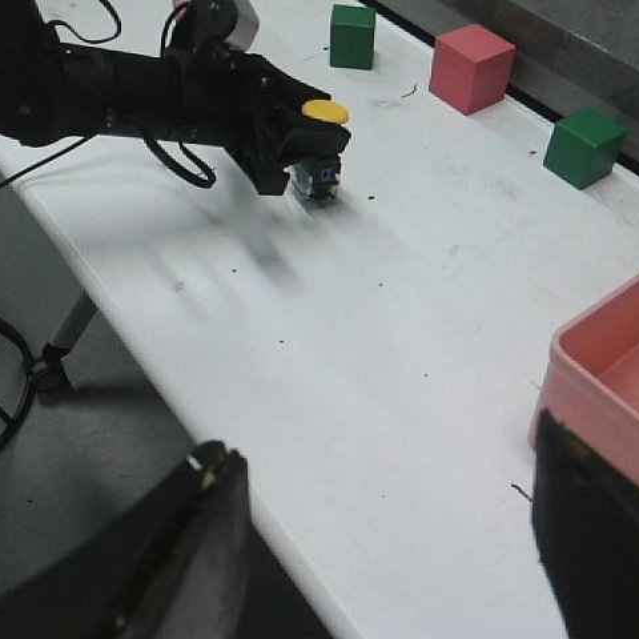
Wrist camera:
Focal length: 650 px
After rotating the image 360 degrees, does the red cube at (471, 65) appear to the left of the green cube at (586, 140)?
yes

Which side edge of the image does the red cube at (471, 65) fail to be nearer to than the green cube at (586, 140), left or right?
right

